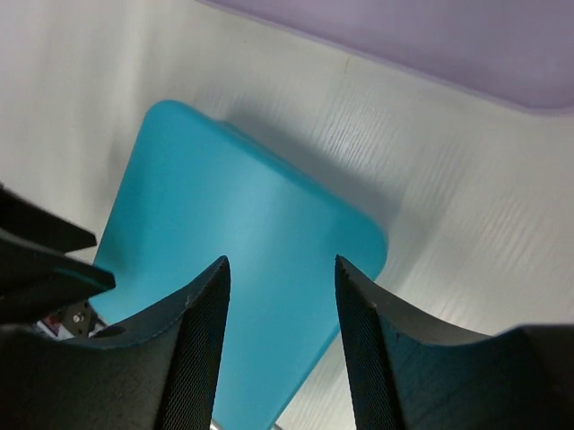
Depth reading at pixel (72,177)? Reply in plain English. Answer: I'd say 15.2 inches.
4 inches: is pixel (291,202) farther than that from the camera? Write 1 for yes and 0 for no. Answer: 1
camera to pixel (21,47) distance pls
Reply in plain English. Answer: 15.2 inches, roughly.
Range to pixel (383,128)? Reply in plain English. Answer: Close to 9.2 inches.
